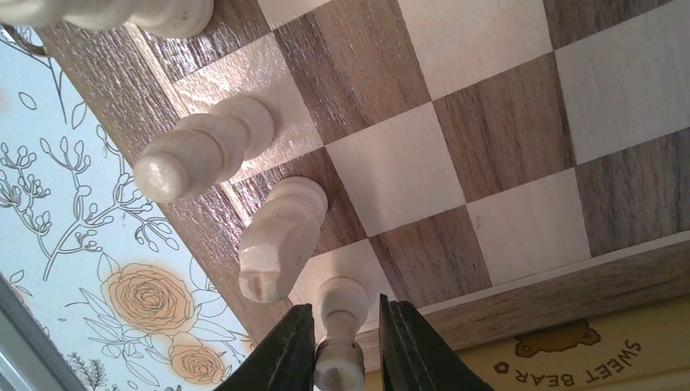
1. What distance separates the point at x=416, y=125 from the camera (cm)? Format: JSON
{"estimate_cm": 9.1}
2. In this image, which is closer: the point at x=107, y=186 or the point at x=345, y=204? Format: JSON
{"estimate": "point at x=345, y=204"}
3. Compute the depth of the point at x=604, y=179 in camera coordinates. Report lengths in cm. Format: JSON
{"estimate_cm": 9.3}
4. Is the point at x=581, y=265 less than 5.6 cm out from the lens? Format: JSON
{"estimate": false}
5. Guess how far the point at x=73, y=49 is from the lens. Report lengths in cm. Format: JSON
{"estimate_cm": 8.9}
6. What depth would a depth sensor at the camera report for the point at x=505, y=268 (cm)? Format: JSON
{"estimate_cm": 10.6}
